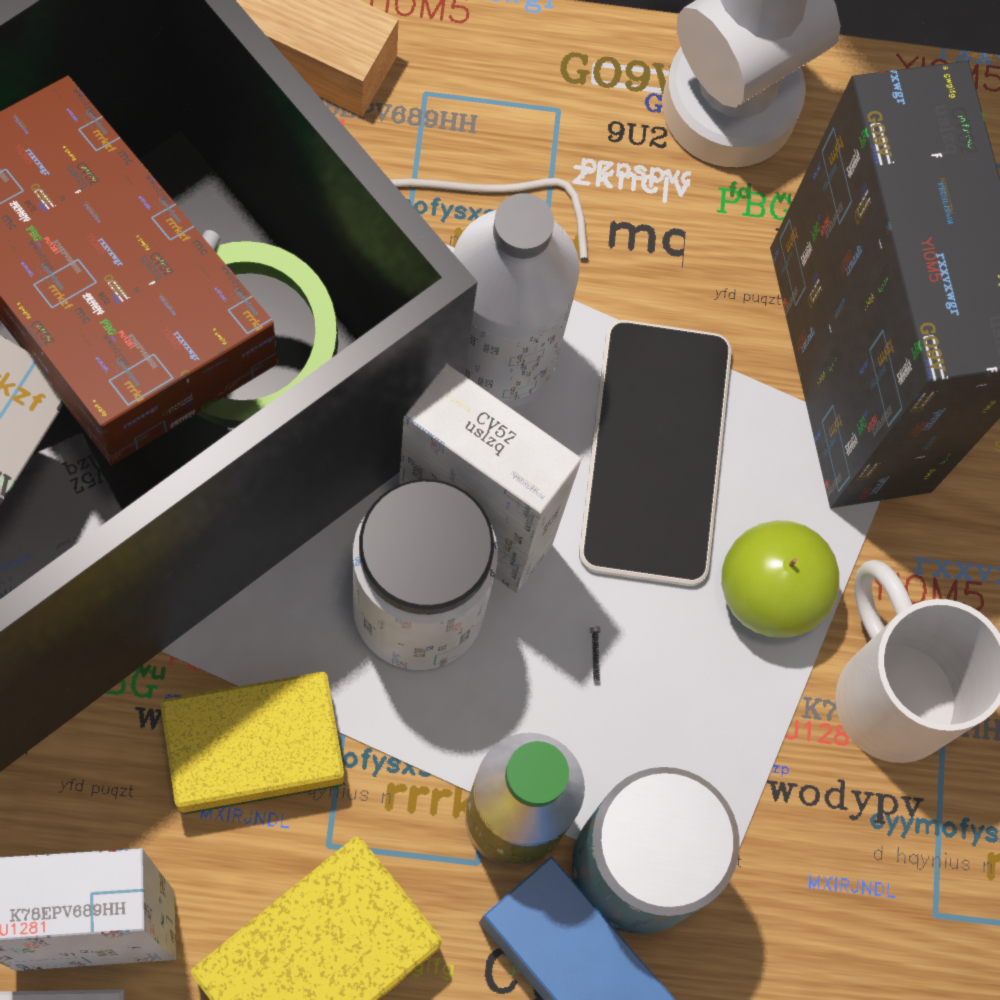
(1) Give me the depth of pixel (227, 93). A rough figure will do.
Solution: roughly 110 cm
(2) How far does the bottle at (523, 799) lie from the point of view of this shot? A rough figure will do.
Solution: roughly 99 cm
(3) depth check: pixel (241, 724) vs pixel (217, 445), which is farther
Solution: pixel (241, 724)
